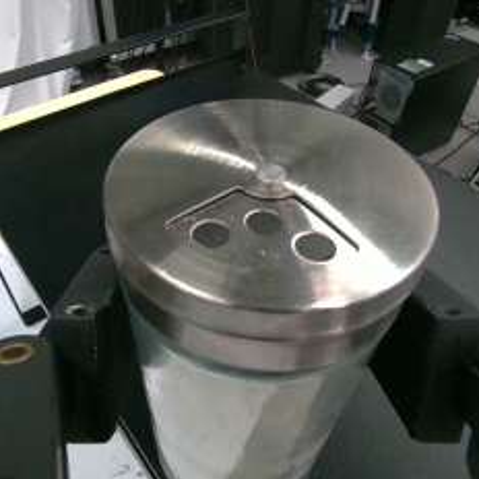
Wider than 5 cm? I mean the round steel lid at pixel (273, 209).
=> no
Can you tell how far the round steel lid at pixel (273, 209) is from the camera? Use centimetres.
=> Maybe 5.3 cm.
